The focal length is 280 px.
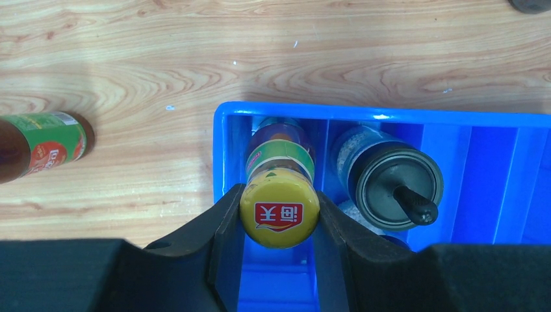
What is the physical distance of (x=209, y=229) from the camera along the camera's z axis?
0.287ft

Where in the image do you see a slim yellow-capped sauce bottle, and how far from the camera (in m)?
[281,156], 0.138 m

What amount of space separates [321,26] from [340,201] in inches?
7.24

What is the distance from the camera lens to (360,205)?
7.81 inches

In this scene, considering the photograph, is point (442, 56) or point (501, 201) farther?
point (442, 56)

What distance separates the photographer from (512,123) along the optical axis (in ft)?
0.698

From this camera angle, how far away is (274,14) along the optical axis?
0.276 meters

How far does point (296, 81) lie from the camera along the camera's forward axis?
29.0 cm

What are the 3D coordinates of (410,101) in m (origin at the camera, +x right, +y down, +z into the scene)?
(0.137, -0.060, 0.294)

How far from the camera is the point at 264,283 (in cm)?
29.6

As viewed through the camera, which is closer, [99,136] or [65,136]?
[65,136]

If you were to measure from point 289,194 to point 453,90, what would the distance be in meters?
0.268

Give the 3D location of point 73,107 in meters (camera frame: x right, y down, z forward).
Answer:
(-0.221, -0.055, 0.296)

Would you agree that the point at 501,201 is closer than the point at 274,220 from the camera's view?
No

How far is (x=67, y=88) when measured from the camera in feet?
0.957

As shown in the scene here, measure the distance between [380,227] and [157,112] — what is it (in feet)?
0.804

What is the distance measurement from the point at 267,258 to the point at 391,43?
0.888 feet

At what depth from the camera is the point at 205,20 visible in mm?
277
